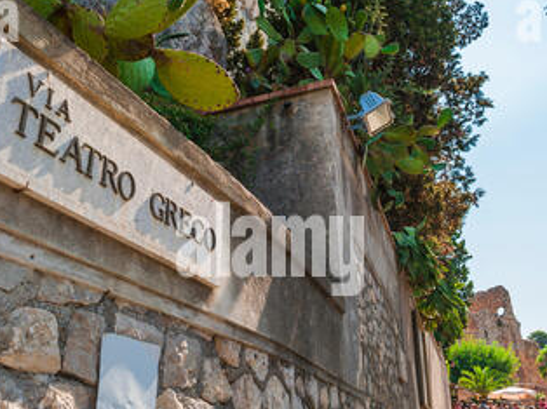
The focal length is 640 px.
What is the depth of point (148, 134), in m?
1.89
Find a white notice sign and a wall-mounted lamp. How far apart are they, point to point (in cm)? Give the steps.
White notice sign: pixel (89, 166), depth ≈ 165.2 cm
Wall-mounted lamp: pixel (373, 113), depth ≈ 410.8 cm
Offset in the image plane ≈ 135.2 cm
Depth offset = 410.8 − 165.2 = 245.6 cm
Distance = √(offset in the image plane² + depth offset²) = √(135.2² + 245.6²) = 280.4 cm
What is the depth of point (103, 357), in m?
1.67
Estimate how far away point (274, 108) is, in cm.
373.7
